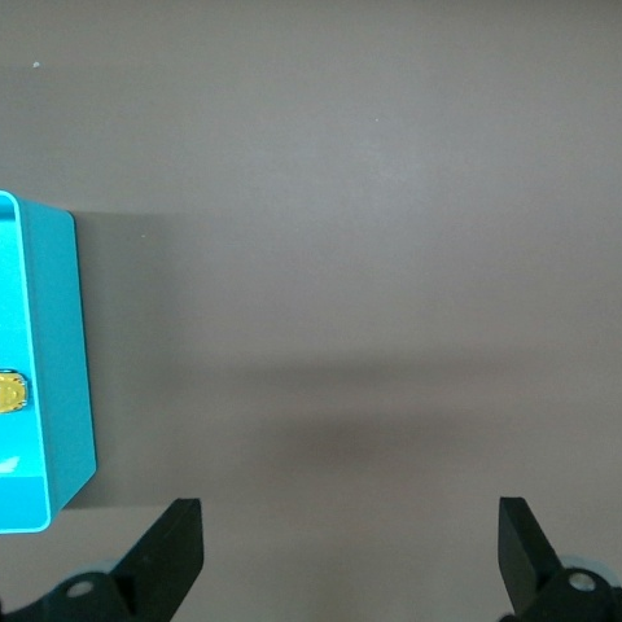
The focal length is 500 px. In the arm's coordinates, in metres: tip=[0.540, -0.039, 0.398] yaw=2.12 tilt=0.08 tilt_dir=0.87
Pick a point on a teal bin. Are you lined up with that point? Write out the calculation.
Teal bin: pixel (35, 333)
Where the gripper would land: (365, 314)
Gap right in the picture ≈ -0.304 m
Gap up in the picture ≈ 0.004 m
Picture right, in the arm's axes = (cos(yaw), sin(yaw)) = (cos(2.12), sin(2.12)) = (-0.522, 0.853)
Picture up, in the arm's axes = (-sin(yaw), cos(yaw)) = (-0.853, -0.522)
Move = gap right * picture right + gap up * picture up = -0.304 * (-0.522, 0.853) + 0.004 * (-0.853, -0.522) = (0.155, -0.261) m
New position = tip + move = (0.540, -0.039) + (0.155, -0.261) = (0.695, -0.300) m
Length of the move = sqrt(0.155^2 + (-0.261)^2) = 0.304 m
Lined up (within 0.02 m)? 0.304 >= 0.02, so no
